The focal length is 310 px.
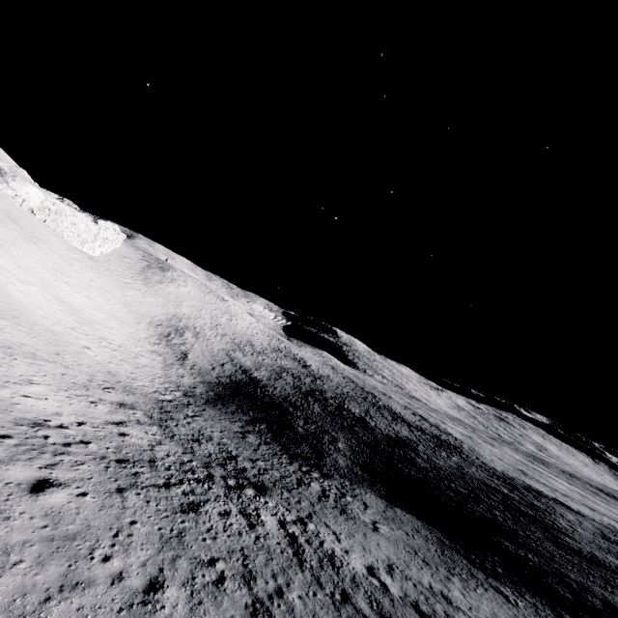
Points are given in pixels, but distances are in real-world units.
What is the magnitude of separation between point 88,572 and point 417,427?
7658 centimetres

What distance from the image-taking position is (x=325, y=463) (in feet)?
119

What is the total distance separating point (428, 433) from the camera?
72500 mm

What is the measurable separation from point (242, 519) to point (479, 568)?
1839 cm

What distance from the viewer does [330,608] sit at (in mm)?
11375

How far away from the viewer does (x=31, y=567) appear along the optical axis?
746cm

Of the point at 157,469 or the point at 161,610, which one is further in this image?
the point at 157,469

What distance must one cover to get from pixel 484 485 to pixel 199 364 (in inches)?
2028

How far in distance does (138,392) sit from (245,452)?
1460 centimetres

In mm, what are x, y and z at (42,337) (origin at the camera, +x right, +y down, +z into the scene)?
(-25895, 2763, 29969)

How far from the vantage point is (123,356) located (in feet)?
140

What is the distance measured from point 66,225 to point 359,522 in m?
68.9

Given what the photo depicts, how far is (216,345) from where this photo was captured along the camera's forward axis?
71688 mm

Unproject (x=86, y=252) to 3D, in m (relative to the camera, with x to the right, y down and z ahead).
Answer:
(-45.42, -11.53, 63.06)

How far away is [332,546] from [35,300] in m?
39.3

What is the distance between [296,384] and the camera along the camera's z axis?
71188mm

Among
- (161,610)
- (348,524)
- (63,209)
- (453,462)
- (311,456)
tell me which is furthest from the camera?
(63,209)

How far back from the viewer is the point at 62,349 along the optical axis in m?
31.4

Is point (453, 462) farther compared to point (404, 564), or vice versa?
point (453, 462)

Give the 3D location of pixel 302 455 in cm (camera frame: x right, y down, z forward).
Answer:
(-74, 1724, 3641)

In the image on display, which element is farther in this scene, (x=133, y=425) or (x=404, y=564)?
(x=133, y=425)

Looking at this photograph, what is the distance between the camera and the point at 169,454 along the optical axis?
2075cm

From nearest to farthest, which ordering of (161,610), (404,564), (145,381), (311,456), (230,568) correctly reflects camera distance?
(161,610) < (230,568) < (404,564) < (311,456) < (145,381)
